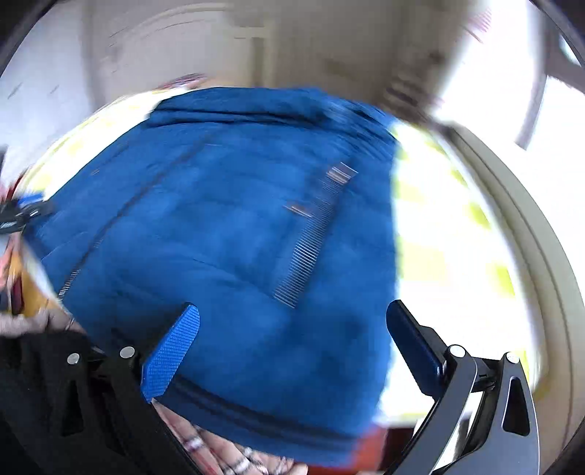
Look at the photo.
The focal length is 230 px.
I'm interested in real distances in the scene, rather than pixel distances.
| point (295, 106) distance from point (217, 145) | 150mm |
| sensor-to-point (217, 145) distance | 260mm |
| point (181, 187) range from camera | 199mm |
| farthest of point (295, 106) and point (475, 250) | point (295, 106) |
